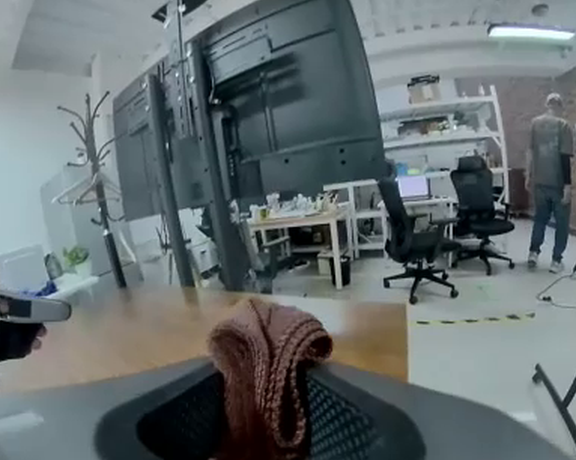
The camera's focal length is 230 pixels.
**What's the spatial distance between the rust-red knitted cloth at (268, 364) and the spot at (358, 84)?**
~0.68 metres.

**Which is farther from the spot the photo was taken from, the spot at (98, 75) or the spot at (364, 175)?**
The spot at (98, 75).

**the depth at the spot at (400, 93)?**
~2.86 metres.

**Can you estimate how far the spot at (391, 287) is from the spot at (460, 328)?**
~0.77 metres.

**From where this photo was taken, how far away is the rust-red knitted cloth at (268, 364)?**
~0.08 metres.

